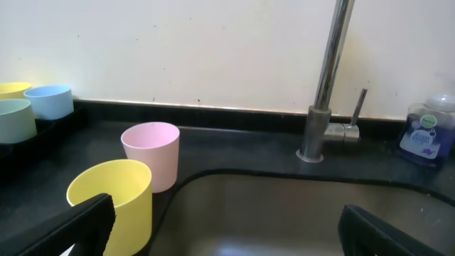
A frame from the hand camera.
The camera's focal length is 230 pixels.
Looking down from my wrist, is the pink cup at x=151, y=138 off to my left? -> Yes
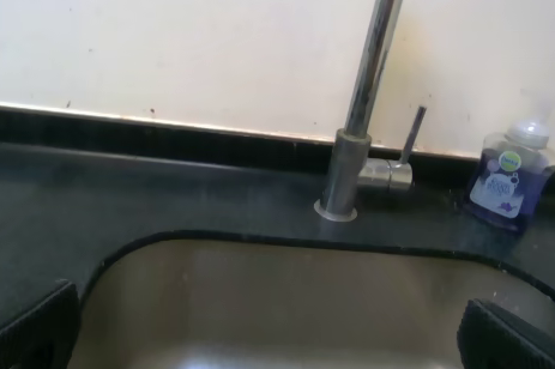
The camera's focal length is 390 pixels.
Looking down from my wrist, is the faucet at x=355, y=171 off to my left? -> No
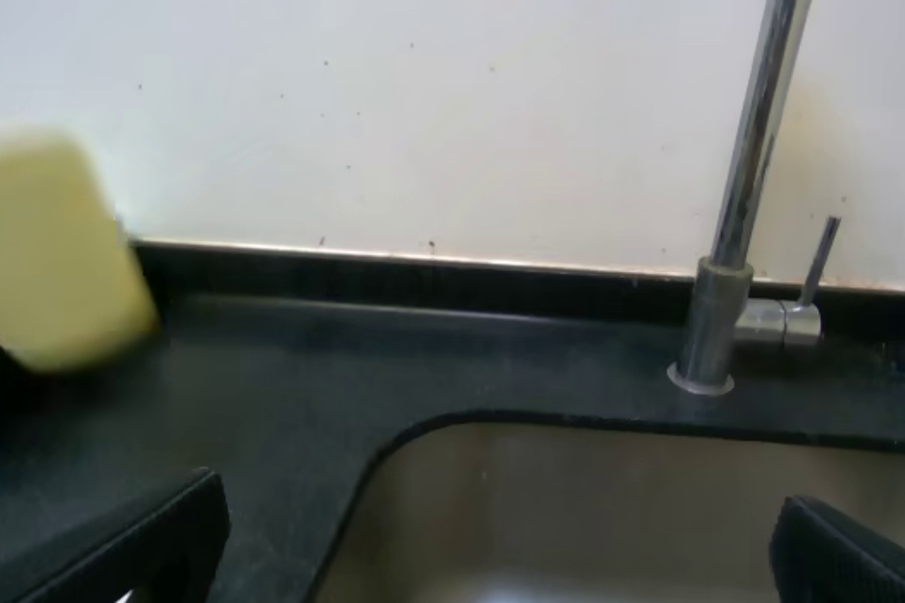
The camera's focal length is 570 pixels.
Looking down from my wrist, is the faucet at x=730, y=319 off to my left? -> No
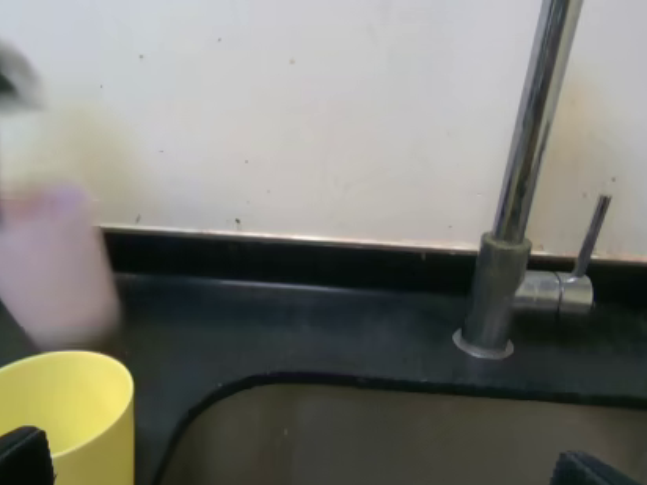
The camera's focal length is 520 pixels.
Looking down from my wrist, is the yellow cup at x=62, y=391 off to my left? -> Yes
